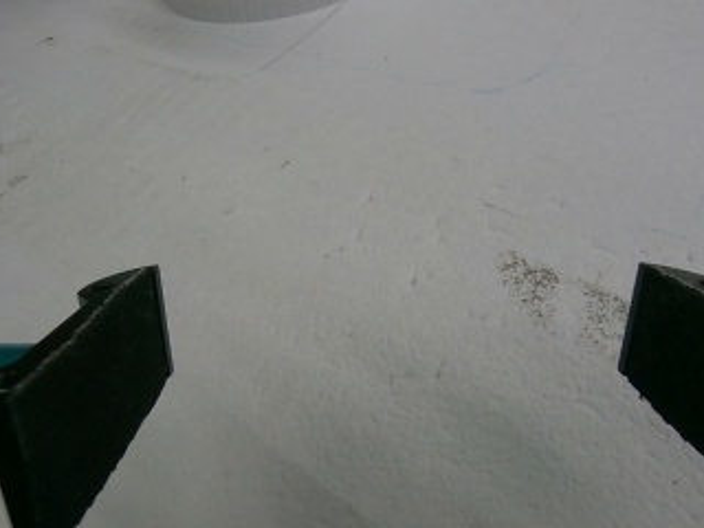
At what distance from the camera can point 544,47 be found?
23.3cm

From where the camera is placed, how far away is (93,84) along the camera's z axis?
0.854ft

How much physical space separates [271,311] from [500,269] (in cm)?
7.6

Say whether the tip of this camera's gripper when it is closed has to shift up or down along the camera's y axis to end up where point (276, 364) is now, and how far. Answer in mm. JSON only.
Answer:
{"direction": "down", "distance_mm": 24}

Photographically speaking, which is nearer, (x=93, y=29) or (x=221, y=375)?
(x=221, y=375)

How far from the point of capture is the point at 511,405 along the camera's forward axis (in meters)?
0.130

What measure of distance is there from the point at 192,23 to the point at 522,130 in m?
0.216

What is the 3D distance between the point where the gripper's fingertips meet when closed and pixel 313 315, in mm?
46

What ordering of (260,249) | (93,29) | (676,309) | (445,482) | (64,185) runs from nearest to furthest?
(676,309) < (445,482) < (260,249) < (64,185) < (93,29)

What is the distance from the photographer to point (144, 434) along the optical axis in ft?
0.444

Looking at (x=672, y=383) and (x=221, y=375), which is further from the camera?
(x=221, y=375)

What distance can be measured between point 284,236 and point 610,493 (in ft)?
0.407

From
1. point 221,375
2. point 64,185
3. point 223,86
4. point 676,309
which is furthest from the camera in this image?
point 223,86

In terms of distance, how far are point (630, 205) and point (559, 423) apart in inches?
3.39

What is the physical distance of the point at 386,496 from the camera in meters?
0.119

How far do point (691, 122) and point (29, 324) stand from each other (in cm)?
26.0

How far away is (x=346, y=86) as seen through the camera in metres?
0.231

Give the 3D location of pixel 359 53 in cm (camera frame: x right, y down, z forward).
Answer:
(0.4, -10.9, 24.8)

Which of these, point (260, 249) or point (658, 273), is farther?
point (260, 249)

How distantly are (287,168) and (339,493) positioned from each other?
0.128 meters

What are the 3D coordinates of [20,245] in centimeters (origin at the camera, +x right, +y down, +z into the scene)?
(-13.3, -0.8, 18.8)

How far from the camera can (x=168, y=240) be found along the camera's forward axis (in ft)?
0.594

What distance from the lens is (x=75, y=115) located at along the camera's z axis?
0.243 m

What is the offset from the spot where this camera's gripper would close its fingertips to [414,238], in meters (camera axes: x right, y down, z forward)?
(0.015, -0.015, 0.056)

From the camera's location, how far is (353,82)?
233 millimetres

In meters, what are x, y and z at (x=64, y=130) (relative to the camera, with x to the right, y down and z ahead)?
(-0.144, -0.067, 0.235)

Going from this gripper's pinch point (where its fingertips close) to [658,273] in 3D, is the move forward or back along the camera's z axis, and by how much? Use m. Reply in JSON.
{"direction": "back", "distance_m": 0.029}
